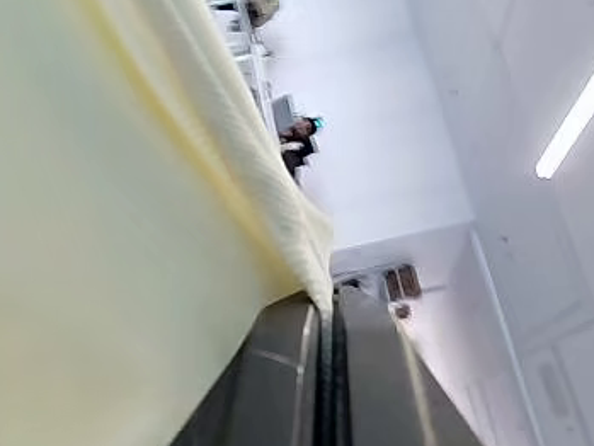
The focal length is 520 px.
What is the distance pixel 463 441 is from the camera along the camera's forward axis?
58 mm

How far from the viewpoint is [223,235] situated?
0.092 meters

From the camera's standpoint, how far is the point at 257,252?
8.6 cm

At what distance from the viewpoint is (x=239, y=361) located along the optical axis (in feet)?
0.240

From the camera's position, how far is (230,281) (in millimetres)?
94

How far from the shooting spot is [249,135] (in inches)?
3.28

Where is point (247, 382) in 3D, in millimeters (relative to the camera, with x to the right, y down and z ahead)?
(-6, 21, 66)

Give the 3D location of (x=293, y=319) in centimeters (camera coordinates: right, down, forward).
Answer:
(0.0, 1.4, 7.6)

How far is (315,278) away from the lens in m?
0.080

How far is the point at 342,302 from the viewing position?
77 millimetres

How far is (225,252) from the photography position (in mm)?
93

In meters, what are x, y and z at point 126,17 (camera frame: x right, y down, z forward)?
(-0.026, -0.032, 0.086)
